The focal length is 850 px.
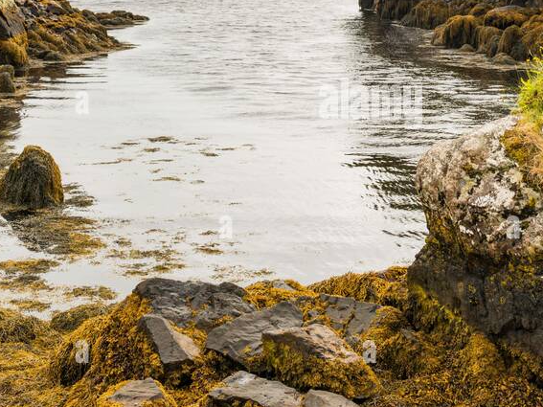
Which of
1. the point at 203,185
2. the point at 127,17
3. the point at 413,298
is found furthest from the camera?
the point at 127,17

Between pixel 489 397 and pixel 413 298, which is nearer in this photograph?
pixel 489 397

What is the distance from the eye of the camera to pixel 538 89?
870 cm

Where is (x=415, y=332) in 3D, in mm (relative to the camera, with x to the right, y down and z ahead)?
(1517, 1356, 8967)

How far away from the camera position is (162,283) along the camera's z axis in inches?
373

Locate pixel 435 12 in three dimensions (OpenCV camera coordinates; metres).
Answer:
(12.17, -14.18, 61.94)

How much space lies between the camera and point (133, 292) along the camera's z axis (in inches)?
370

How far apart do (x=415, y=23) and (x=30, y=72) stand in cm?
3411

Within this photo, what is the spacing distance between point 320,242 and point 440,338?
24.4ft

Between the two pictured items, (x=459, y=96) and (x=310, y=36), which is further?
(x=310, y=36)

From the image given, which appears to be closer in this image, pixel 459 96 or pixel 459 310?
pixel 459 310

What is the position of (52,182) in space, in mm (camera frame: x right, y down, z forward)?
(-4582, -473, 18732)

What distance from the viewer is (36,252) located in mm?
15683

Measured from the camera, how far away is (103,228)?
17150 mm

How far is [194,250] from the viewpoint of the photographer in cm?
1575

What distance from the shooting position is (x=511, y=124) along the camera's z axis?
337 inches

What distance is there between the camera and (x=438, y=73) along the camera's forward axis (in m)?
40.1

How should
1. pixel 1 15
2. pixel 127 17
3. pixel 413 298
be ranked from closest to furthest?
pixel 413 298, pixel 1 15, pixel 127 17

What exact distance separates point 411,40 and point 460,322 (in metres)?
49.0

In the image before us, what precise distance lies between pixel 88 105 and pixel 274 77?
1185cm

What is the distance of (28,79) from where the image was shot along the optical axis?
39.8 meters

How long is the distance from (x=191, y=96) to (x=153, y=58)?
14.5m

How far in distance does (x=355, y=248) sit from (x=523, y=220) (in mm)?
7766
